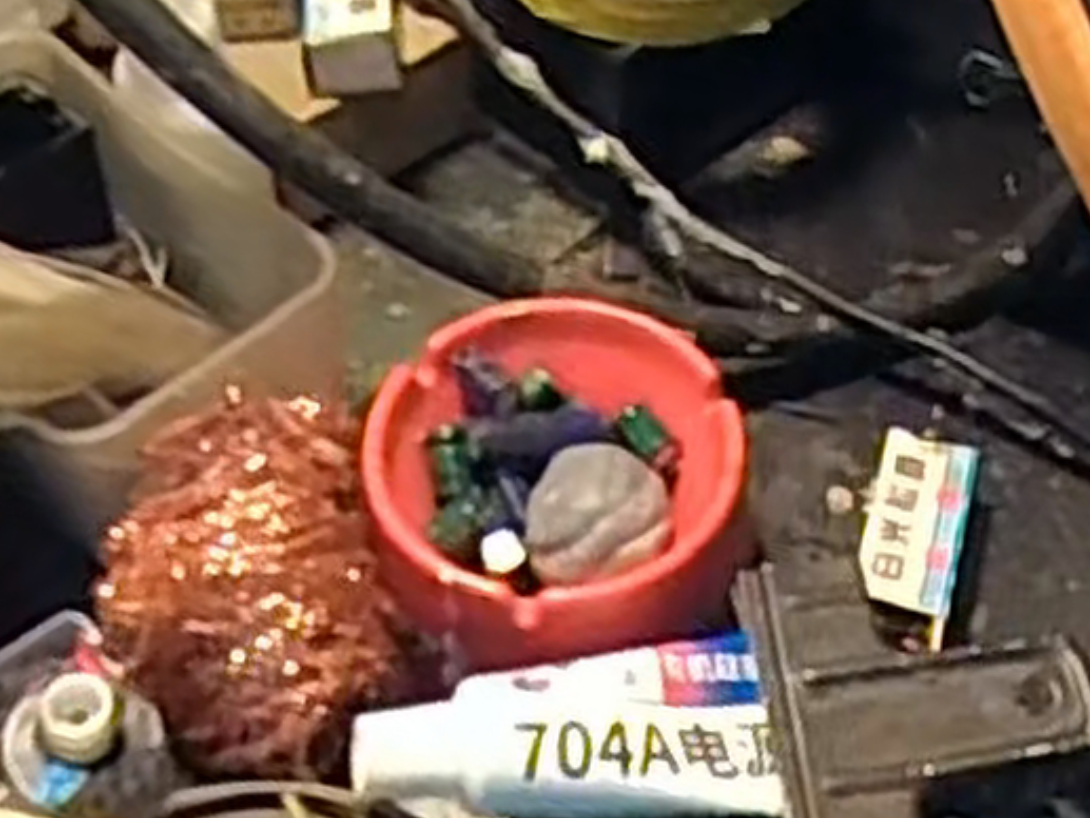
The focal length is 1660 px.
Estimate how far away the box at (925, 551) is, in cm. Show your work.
Edges: (966, 444), (926, 648)
Real size ≈ 4.7 cm
Size in pixels = √((966 - 926)² + (648 - 444)²) = 208 px
Depth = focal length × real size / size in pixels = 1660 × 4.7 / 208 = 37.5 cm
